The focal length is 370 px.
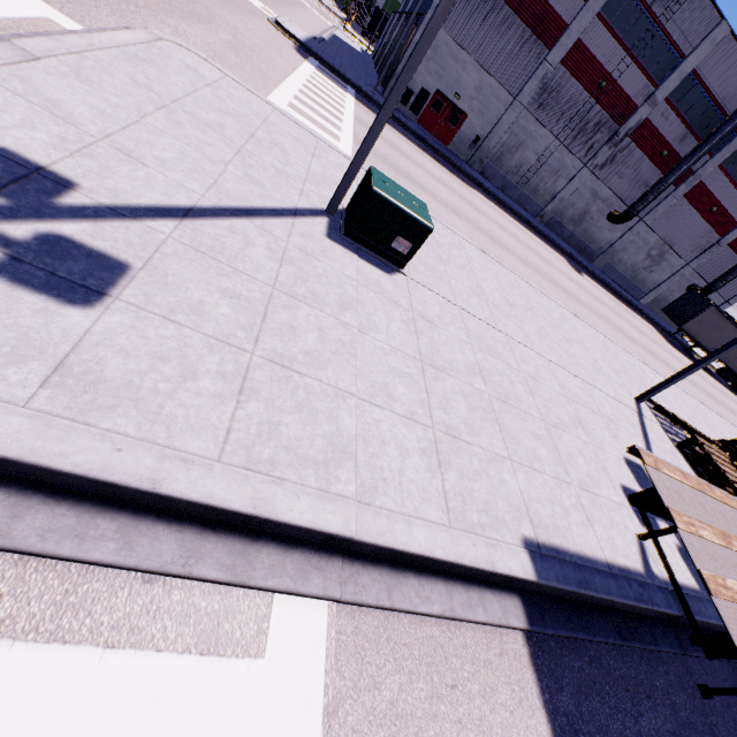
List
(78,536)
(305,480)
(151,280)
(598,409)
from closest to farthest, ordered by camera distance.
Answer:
1. (78,536)
2. (305,480)
3. (151,280)
4. (598,409)

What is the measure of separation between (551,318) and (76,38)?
12654 millimetres

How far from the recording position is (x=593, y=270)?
31.6m

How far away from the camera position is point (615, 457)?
747 cm

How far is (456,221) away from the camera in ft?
47.4

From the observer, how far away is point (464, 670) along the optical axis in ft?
10.5

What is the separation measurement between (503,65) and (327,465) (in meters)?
31.7

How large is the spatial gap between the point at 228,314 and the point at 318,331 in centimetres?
111

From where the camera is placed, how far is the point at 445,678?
10.0 feet

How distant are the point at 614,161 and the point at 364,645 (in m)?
37.6

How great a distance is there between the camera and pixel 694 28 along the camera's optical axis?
23.8 m

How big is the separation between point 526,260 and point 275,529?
18.2m

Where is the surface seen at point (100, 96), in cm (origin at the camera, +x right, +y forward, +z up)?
(-380, 523, 386)

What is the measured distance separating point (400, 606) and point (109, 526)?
2321mm

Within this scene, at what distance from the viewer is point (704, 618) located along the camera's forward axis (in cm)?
539

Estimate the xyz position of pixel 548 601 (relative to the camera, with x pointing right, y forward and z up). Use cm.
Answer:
(204, 416, -264)

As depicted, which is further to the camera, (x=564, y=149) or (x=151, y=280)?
(x=564, y=149)

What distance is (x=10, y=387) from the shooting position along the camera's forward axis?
2391 millimetres

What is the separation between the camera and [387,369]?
4.94 metres

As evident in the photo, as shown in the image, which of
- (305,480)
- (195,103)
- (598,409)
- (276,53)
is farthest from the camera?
(276,53)

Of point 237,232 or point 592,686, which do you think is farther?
point 237,232

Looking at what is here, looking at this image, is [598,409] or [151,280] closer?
[151,280]

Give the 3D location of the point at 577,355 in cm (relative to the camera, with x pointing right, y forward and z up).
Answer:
(613, 1081, 39)
